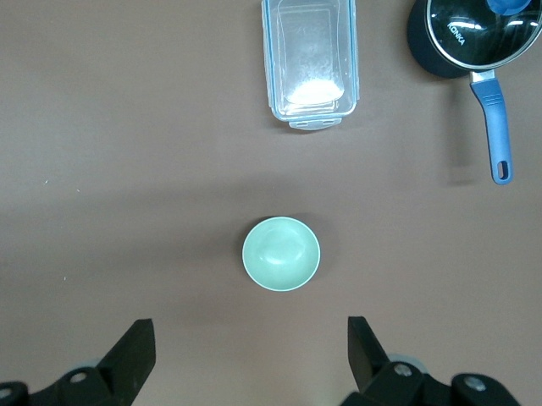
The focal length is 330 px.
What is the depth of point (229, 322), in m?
0.640
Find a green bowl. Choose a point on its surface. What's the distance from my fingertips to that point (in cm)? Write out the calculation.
Where the fingertips would meet: at (251, 323), depth: about 16.4 cm
Green bowl: at (281, 249), depth: about 60.2 cm
Ahead = object depth - fingertip depth = 60.2 - 16.4 = 43.8 cm
Right of the fingertips: about 2.6 cm
Down from the fingertips: about 2.2 cm
Total distance = sqrt(ahead^2 + right^2 + down^2) = sqrt(43.8^2 + 2.6^2 + 2.2^2) = 43.9 cm
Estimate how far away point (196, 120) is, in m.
0.574
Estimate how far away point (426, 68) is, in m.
0.547
